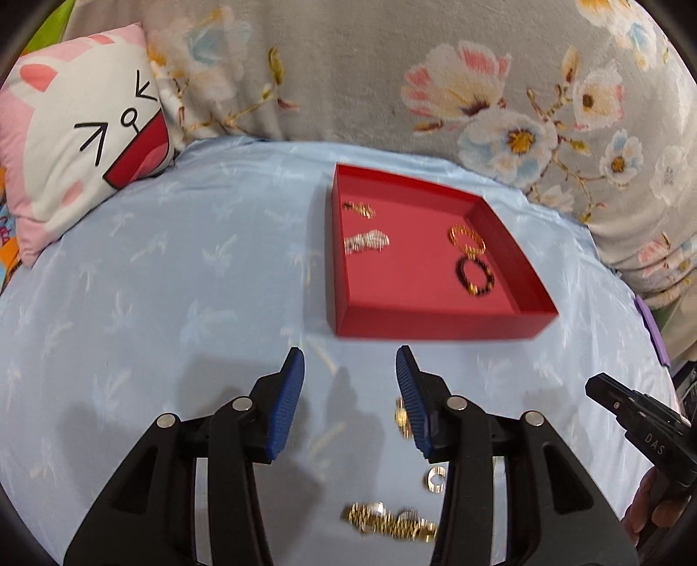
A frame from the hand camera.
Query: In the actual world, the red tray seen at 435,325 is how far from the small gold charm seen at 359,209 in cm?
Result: About 21 cm
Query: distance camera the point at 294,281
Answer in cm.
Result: About 25 cm
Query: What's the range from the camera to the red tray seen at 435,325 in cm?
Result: About 21 cm
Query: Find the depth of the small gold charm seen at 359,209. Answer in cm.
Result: About 35 cm
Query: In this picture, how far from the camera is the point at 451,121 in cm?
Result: About 40 cm
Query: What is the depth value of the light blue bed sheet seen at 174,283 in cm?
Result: About 21 cm
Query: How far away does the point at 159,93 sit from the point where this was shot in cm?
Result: About 32 cm
